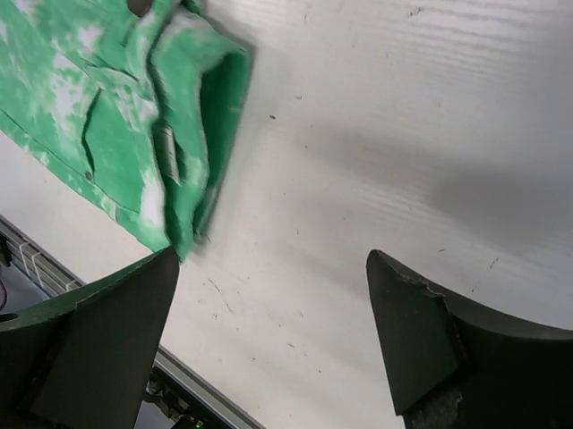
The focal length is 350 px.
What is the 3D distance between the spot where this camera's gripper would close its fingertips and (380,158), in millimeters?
80

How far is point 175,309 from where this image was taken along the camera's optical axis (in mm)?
361

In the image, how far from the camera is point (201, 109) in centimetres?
22.7

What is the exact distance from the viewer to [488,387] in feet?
0.202

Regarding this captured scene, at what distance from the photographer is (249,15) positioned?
0.633ft

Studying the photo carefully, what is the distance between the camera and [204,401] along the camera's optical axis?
405 mm

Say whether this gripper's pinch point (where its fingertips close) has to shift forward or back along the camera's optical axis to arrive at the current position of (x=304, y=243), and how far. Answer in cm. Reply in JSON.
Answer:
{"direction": "forward", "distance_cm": 8.1}

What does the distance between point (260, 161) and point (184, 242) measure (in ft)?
0.315

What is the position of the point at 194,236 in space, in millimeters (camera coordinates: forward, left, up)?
(279, 73, -13)

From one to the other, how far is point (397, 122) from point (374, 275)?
0.257 ft

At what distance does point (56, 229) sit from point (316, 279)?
15.74 inches

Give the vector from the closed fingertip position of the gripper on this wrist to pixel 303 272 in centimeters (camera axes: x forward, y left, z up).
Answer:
(9.1, -1.8, -1.9)

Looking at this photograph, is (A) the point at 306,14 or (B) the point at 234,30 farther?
(B) the point at 234,30

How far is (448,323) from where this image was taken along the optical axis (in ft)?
0.249

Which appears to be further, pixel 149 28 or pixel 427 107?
pixel 149 28

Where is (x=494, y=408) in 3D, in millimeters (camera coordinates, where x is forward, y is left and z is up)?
(63, -38, -34)

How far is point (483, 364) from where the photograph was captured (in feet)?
0.203

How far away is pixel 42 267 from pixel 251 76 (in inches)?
21.06

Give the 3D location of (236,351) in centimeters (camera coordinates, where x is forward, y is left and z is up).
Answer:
(32.4, 4.6, -12.2)

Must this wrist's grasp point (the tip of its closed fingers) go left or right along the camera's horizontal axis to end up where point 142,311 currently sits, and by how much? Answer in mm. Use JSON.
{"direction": "left", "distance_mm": 41}

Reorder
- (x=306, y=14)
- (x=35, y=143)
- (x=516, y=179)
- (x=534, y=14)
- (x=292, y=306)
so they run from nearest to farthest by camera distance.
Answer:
(x=534, y=14), (x=516, y=179), (x=306, y=14), (x=292, y=306), (x=35, y=143)

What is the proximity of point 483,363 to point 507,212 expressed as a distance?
119 millimetres

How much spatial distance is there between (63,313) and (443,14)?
17.0cm

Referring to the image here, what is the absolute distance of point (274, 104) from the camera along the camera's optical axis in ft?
0.672

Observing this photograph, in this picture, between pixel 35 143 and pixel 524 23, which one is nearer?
pixel 524 23

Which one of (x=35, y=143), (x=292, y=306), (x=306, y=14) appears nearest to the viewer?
(x=306, y=14)

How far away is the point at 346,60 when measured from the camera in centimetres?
17.3
